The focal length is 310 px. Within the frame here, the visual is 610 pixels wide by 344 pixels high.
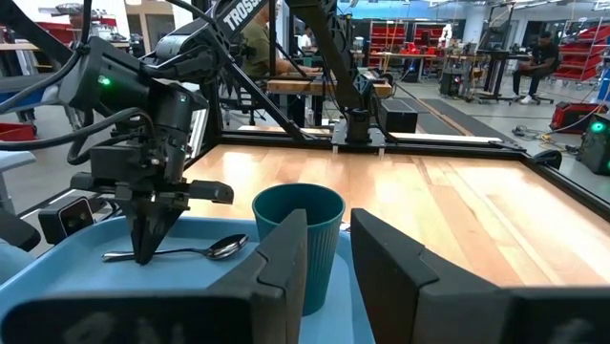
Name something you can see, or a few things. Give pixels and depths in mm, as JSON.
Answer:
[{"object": "dark spoon", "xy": [225, 247], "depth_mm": 372}, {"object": "cup", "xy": [323, 258], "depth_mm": 263}]

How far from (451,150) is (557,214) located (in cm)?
26.7

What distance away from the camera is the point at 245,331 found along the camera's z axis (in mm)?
33

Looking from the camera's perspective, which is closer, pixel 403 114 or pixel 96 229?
pixel 96 229

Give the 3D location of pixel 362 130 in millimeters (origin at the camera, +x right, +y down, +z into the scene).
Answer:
(131, -96, 714)

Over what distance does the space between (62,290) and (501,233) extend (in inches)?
20.86

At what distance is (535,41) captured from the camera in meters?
4.242

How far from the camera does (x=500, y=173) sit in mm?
625

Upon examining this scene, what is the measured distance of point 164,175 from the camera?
1.138 feet

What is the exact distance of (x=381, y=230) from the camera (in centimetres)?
8.6

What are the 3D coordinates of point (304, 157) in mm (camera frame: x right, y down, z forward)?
(-2, -33, 698)

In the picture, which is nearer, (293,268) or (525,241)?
(293,268)

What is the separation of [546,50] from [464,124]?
2.137m

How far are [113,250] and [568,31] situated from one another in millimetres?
5846

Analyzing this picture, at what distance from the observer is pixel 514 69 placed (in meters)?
4.470

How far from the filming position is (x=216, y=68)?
1.239 ft

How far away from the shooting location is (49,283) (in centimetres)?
31.1

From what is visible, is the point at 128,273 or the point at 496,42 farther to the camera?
the point at 496,42
